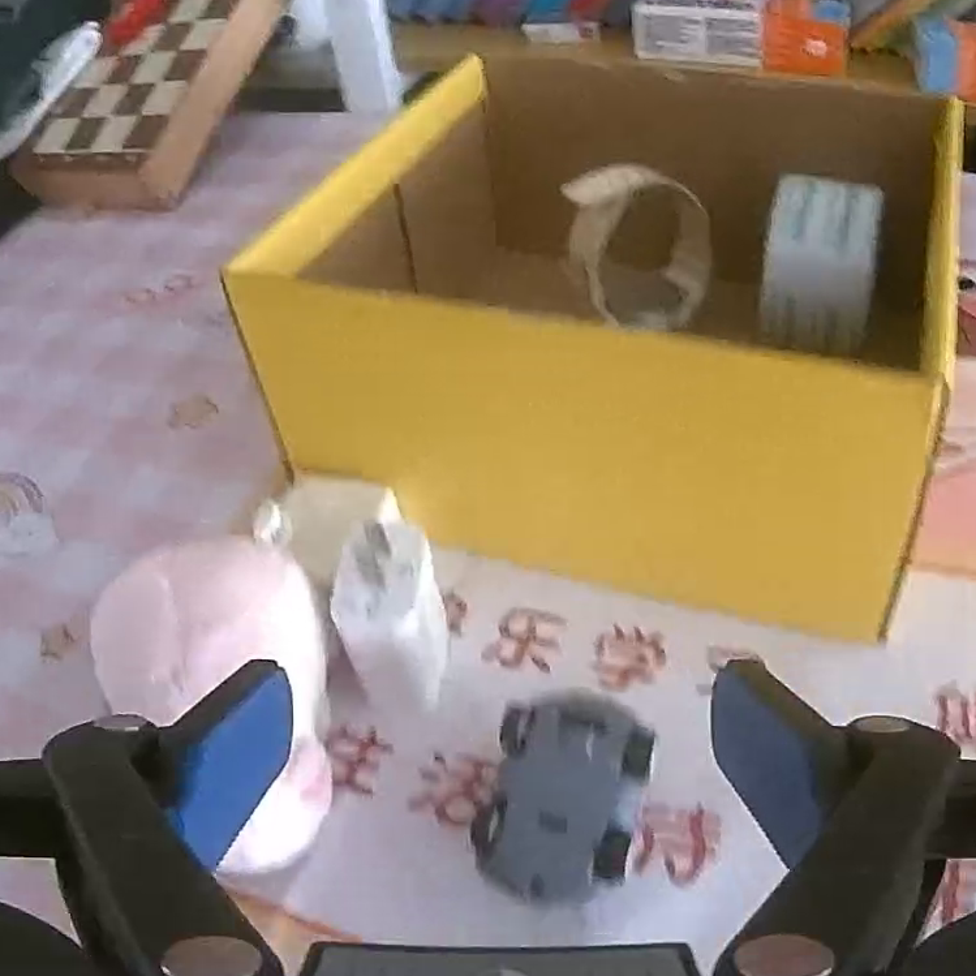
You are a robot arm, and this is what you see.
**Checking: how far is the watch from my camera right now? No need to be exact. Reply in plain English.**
That's 20 inches.

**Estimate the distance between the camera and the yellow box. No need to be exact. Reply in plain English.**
12 inches, roughly.

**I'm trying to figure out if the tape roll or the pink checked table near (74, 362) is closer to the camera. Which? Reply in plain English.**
Looks like the tape roll.

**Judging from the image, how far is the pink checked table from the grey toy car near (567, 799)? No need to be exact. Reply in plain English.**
My estimate is 15 inches.

